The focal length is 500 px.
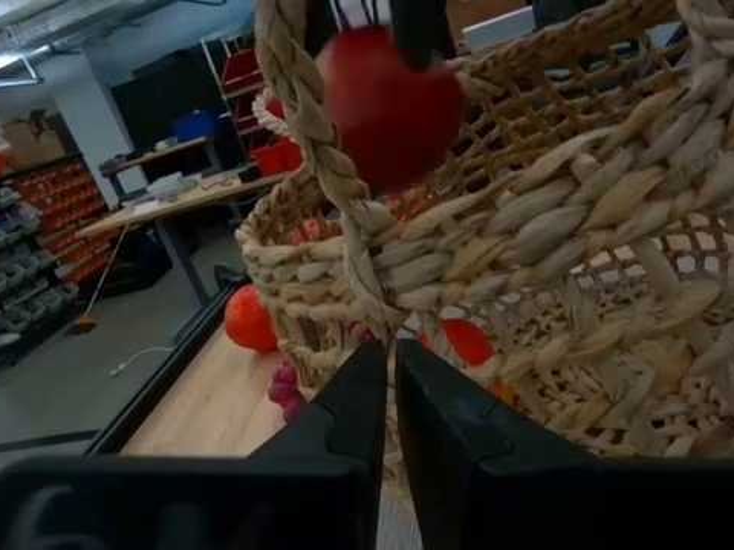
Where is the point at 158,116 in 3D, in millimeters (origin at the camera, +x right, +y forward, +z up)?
(-1943, 4537, 1470)

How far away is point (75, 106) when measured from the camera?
4633 millimetres

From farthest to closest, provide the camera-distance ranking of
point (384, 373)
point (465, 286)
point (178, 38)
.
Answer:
1. point (178, 38)
2. point (465, 286)
3. point (384, 373)

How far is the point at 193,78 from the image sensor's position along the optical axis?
4.448 m

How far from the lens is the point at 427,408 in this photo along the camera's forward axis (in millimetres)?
79

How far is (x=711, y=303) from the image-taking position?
117 millimetres

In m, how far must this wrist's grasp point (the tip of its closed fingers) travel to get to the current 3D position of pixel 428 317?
0.017

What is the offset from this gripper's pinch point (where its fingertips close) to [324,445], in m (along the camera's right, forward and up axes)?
(-0.012, -0.049, -0.001)

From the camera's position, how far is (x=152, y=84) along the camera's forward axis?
4.529 meters

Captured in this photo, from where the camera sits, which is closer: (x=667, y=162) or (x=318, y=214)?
(x=667, y=162)

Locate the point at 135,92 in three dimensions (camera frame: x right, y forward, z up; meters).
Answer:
(-2.174, 4.562, 1.712)

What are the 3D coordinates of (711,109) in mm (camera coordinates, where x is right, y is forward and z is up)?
(74, 108, 36)

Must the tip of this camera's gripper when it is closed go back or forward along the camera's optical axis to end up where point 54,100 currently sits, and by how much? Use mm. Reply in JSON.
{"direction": "forward", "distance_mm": 4506}

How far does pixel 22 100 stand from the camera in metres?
4.552

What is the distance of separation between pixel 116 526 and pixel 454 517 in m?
0.049

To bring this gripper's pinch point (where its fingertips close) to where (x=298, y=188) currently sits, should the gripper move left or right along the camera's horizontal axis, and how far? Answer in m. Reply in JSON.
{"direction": "left", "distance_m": 0.040}

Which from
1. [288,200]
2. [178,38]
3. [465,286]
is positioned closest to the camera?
[465,286]

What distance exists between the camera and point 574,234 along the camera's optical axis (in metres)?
0.111

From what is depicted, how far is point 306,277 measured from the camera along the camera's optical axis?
14.7 centimetres

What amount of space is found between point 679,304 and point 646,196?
0.094ft

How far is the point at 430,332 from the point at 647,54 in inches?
9.07

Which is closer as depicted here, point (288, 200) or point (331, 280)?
point (331, 280)

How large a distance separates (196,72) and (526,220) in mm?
4965

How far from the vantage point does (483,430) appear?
66mm

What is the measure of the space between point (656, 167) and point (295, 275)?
0.319 ft

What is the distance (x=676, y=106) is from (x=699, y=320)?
51 millimetres

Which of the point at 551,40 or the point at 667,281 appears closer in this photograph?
the point at 667,281
